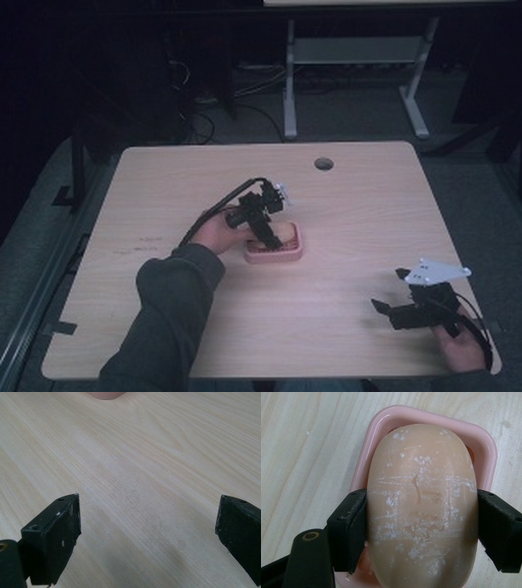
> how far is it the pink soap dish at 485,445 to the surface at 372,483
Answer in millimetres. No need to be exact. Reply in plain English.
A straight line from the pink soap dish at 485,445 to the surface at 372,483 would be 76 millimeters long.
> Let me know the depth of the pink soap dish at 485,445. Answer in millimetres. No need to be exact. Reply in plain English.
In this image, the depth of the pink soap dish at 485,445 is roughly 107 millimeters.
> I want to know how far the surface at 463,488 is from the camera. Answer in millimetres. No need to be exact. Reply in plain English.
From the lens, the surface at 463,488 is about 77 millimeters away.
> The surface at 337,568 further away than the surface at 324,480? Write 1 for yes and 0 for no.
0
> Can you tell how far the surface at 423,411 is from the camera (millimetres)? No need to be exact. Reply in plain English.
In camera coordinates, the surface at 423,411 has a depth of 115 millimeters.
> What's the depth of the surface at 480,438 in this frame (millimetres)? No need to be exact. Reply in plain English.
The surface at 480,438 is at a depth of 107 millimeters.
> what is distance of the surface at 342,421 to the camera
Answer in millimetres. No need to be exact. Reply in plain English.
From where the picture was taken, the surface at 342,421 is about 149 millimeters away.
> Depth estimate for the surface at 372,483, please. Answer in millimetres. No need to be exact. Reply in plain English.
From where the picture was taken, the surface at 372,483 is about 85 millimeters away.
